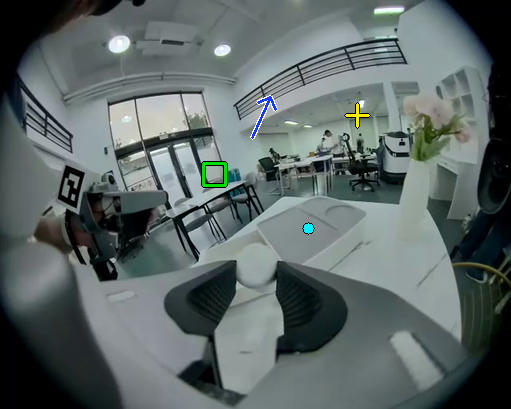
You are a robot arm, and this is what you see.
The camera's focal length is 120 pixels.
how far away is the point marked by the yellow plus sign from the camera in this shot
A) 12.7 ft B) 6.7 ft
A
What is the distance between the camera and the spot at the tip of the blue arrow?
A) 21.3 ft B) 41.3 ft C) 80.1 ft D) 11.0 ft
D
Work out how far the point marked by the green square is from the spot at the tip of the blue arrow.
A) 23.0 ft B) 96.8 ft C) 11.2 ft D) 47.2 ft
C
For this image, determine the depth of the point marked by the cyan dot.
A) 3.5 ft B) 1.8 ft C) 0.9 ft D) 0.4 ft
C
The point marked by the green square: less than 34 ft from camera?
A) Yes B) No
A
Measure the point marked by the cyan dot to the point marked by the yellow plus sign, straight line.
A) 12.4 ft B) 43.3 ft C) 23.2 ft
C
